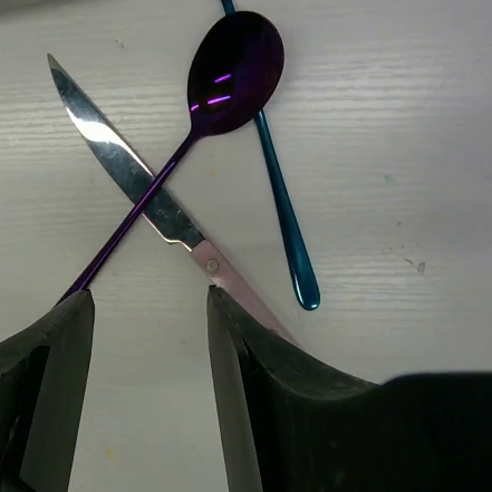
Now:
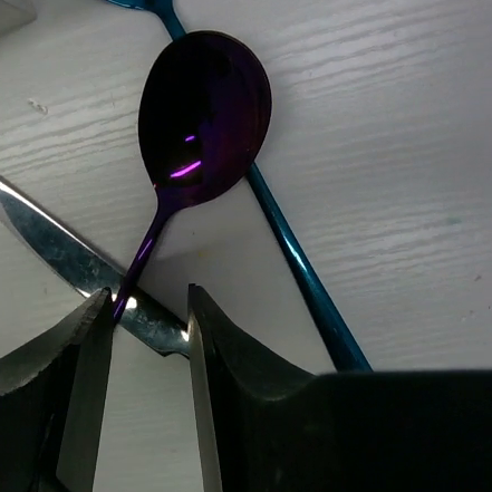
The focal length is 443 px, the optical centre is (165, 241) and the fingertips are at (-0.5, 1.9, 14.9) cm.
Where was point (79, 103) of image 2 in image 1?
[151, 47]
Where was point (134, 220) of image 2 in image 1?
[170, 138]
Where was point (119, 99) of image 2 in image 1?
[180, 51]
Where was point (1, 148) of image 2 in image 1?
[87, 69]
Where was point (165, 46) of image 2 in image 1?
[219, 18]
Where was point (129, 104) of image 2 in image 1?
[186, 56]
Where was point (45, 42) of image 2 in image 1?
[137, 0]
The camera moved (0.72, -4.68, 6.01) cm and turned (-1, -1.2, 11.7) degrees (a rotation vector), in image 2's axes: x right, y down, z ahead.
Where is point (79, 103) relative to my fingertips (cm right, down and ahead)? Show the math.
In image 1: (151, 47)
Lens distortion: small
Without the rotation = (151, 47) rotated by (1, 1.2, -11.7) degrees = (120, 44)
Parallax in y = 44 − 103 = -59 px
Pixels from centre = 44 − 241 = -197 px
Depth = (focal length × move down − pixels from centre × move ahead) / parallax = (443 × (-4.68) − (-197) × 6.01) / (-59) = (-2073.24 − (-1183.97)) / (-59) = -889.27 / (-59) = 15.1 cm
Right of the camera = (x − centre x) × depth / focal length = (79 − 165) × 15.1 / 443 = -2.9 cm
Down from the camera = (y − centre y) × depth / focal length = (103 − 241) × 15.1 / 443 = -4.7 cm
Offset = (right, down, depth) − fingertips = (-2.9, -4.7, 15.1) − (-0.5, 1.9, 14.9) = (-2.4, -6.6, 0.2) cm
Would closing now pinch that exact spot? no
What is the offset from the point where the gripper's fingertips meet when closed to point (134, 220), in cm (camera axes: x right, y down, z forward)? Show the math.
In image 1: (170, 138)
Lens distortion: small
Without the rotation = (170, 138) rotated by (1, 1.2, -11.7) degrees = (157, 130)
Parallax in y = 130 − 220 = -90 px
Pixels from centre = 130 − 241 = -111 px
Depth = (focal length × move down − pixels from centre × move ahead) / parallax = (443 × (-4.68) − (-111) × 6.01) / (-90) = (-2073.24 − (-667.11)) / (-90) = -1406.13 / (-90) = 15.6 cm
Right of the camera = (x − centre x) × depth / focal length = (134 − 165) × 15.6 / 443 = -1.1 cm
Down from the camera = (y − centre y) × depth / focal length = (220 − 241) × 15.6 / 443 = -0.7 cm
Offset = (right, down, depth) − fingertips = (-1.1, -0.7, 15.6) − (-0.5, 1.9, 14.9) = (-0.6, -2.6, 0.7) cm
Would closing now pinch that exact spot? no
